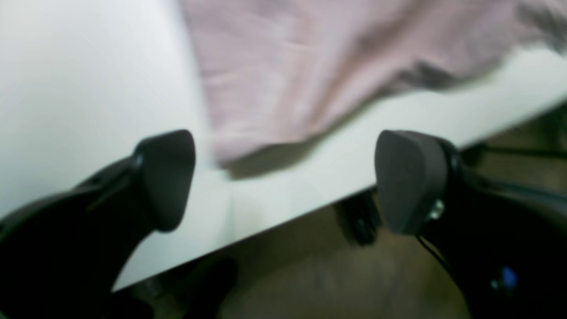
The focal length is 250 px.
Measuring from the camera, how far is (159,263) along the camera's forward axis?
0.639ft

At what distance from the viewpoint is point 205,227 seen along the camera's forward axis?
19.6cm

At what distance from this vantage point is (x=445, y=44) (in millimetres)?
201

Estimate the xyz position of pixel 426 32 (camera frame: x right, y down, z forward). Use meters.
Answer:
(0.118, -0.105, 0.199)

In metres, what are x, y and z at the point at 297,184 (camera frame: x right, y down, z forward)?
(0.011, 0.020, 0.198)

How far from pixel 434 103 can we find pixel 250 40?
0.521 ft

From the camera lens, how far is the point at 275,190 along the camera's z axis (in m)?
0.197

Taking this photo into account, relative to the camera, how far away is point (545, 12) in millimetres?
203

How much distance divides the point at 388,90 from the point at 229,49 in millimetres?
130

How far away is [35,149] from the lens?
0.176 m

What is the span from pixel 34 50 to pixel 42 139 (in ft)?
0.200

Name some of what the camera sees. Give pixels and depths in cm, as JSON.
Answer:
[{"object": "mauve fabric", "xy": [319, 72], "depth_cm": 19.1}]

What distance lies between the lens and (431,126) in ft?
0.675

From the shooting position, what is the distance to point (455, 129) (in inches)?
8.20
